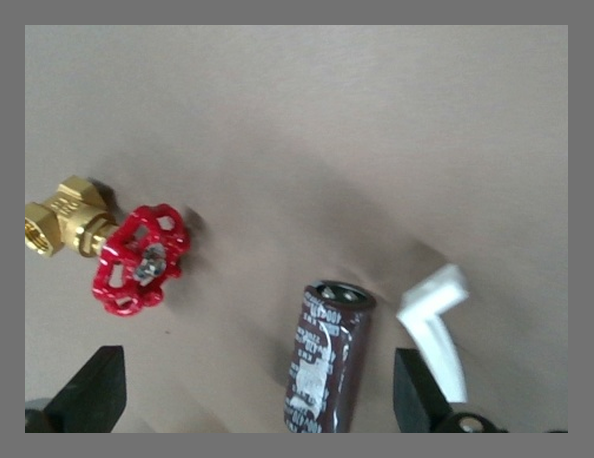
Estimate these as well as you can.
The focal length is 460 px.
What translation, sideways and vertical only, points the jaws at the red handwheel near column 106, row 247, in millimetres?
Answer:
left 61 millimetres, then up 42 millimetres
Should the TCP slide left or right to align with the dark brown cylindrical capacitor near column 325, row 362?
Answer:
right
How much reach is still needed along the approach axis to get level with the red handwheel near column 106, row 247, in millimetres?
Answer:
18 millimetres
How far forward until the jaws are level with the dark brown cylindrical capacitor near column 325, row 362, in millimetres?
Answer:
17 millimetres
